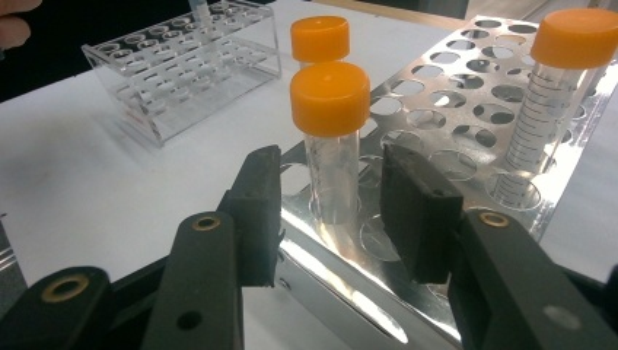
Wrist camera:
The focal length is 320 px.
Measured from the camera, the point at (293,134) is 10.9 inches away.
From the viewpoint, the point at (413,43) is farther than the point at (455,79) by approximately 8.5 inches.
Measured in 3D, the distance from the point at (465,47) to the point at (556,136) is 4.8 inches.
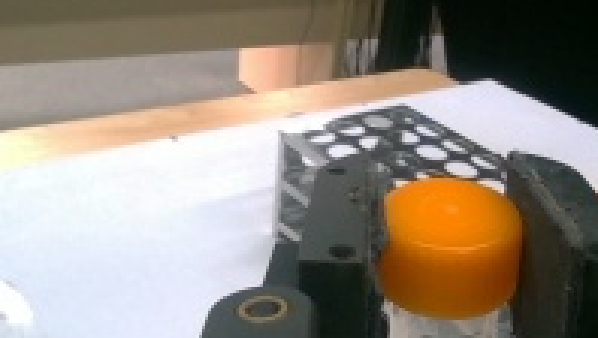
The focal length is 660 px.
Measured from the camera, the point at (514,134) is 24.0 inches away.
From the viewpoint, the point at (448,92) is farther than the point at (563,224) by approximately 24.1 inches.
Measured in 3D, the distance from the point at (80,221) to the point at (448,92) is 16.6 inches.
